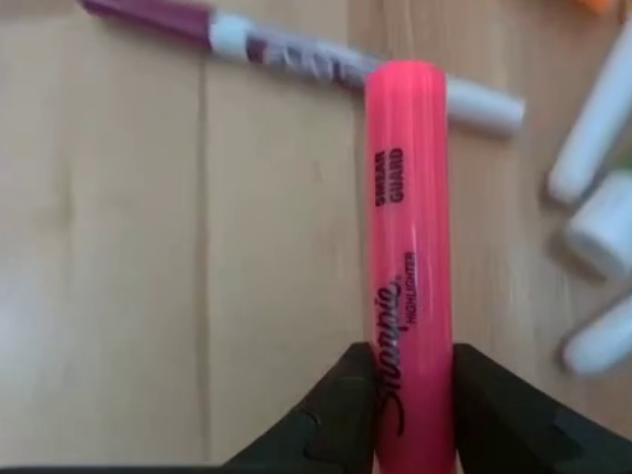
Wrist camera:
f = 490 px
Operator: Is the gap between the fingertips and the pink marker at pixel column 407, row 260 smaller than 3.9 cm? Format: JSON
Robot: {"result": true}
